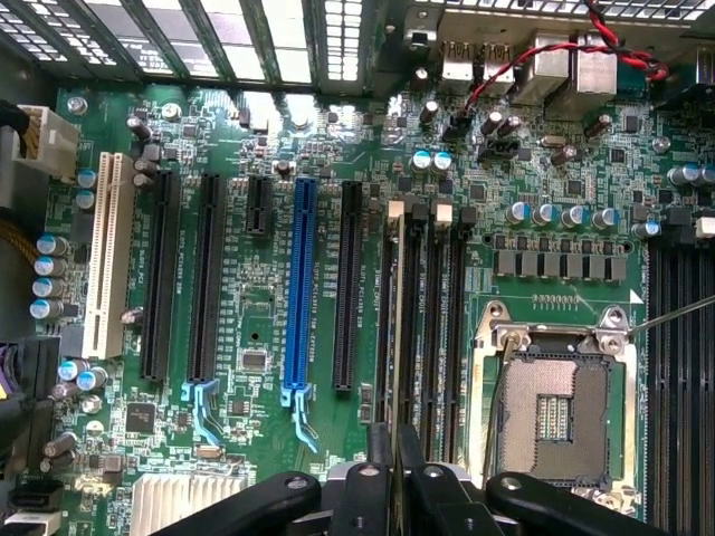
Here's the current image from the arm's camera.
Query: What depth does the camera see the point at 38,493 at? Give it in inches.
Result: The point at 38,493 sits about 7.1 inches away.
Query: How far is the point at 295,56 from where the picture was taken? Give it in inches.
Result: It's roughly 6.9 inches from the lens.
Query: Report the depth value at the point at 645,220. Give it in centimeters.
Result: Estimated at 20.3 centimeters.
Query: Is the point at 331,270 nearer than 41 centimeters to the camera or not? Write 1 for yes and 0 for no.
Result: 1
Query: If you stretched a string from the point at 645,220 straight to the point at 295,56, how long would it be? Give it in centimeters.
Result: My estimate is 17.3 centimeters.
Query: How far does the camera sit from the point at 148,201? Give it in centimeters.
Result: The camera is 19.4 centimeters from the point at 148,201.
